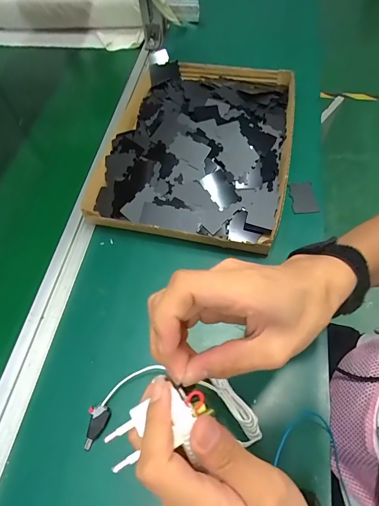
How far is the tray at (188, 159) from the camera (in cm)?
48.7
